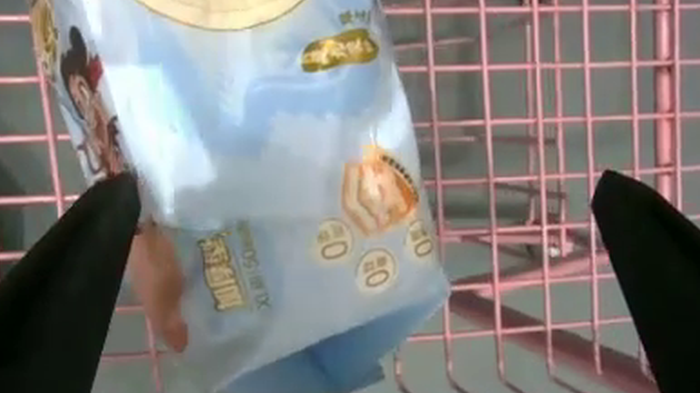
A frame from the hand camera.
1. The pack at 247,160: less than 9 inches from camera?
Yes
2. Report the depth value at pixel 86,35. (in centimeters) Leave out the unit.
13.4
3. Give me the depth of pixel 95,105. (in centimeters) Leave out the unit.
14.4
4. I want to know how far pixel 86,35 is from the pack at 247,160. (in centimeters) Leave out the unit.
4.6
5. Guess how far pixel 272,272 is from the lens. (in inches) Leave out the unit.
5.6
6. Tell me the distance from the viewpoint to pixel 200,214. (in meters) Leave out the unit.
0.138
